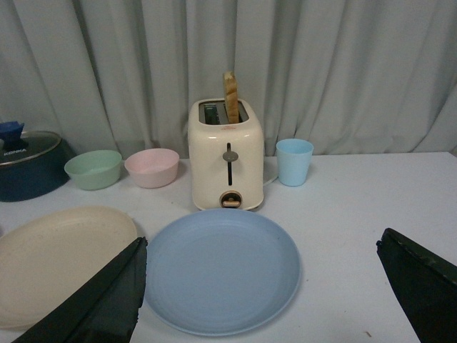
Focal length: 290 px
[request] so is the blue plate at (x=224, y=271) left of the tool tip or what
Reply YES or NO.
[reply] YES.
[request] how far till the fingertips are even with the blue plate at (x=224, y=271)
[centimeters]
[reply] Roughly 21.1 cm.
